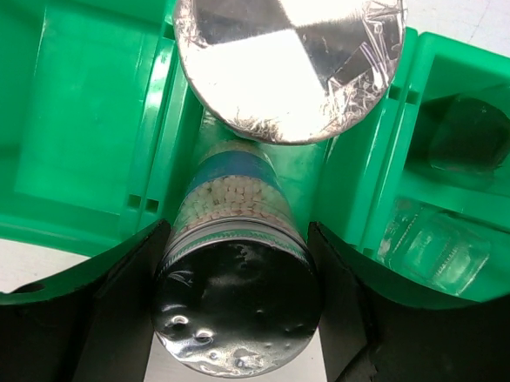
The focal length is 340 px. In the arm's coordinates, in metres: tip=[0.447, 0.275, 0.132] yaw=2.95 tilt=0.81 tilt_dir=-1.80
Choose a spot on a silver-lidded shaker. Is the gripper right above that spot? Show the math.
Silver-lidded shaker: at (232, 321)
Spot straight below the gripper: (239, 228)
Gap right in the picture ≈ -0.002 m
Gap up in the picture ≈ -0.016 m
Picture right, in the arm's axes = (cos(yaw), sin(yaw)) = (cos(2.95), sin(2.95)) = (-0.982, 0.190)
Picture up, in the arm's axes = (-sin(yaw), cos(yaw)) = (-0.190, -0.982)
Move = gap right · picture right + gap up · picture up = -0.002 · (-0.982, 0.190) + (-0.016) · (-0.190, -0.982) = (0.005, 0.015) m
Goal = tip + move = (0.447, 0.275) + (0.005, 0.015) = (0.452, 0.290) m
Distance to move = √(0.005² + 0.015²) = 0.016 m
Lined up (within 0.02 m)? 0.016 < 0.02, so yes
